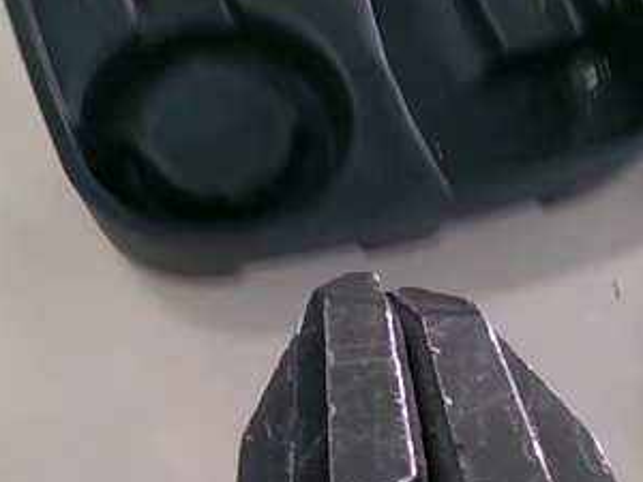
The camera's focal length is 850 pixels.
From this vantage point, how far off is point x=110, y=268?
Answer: That's 7.2 in.
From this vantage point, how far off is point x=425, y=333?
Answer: That's 3.0 in.
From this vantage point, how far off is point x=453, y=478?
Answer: That's 2.5 in.
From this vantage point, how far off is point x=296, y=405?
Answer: That's 2.8 in.
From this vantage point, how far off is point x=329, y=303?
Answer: That's 3.2 in.
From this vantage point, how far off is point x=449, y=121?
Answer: That's 8.0 in.
